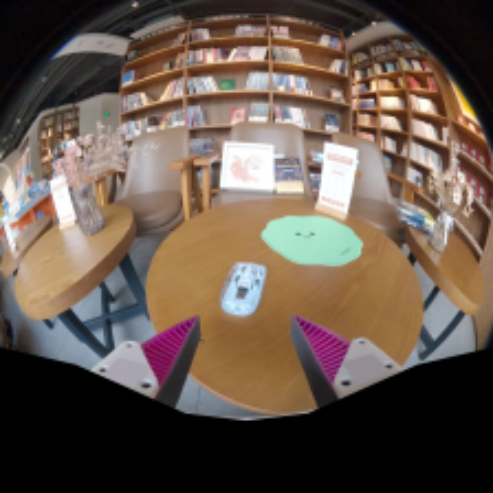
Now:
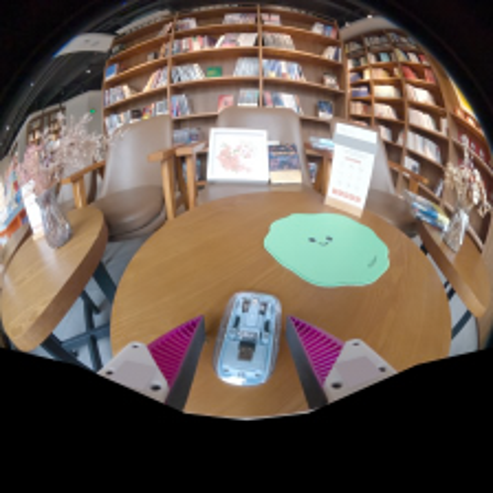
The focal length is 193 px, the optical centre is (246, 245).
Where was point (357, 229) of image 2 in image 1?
[338, 228]
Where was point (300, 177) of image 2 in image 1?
[302, 187]
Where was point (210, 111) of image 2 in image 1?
[223, 122]
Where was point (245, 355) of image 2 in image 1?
[241, 295]
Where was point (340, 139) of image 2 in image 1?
[328, 155]
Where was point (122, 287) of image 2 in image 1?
[156, 259]
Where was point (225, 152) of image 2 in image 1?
[236, 164]
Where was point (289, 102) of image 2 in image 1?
[297, 115]
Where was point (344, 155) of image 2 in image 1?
[331, 168]
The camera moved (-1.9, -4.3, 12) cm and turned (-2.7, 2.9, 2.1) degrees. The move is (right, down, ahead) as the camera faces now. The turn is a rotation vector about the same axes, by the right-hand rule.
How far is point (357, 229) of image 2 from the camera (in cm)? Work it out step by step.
In image 1: (338, 228)
Lens distortion: too large to triangulate
Depth by eye ≈ 36.8 cm
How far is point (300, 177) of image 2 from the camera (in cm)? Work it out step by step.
In image 1: (302, 187)
Lens distortion: too large to triangulate
Depth by eye ≈ 88.0 cm
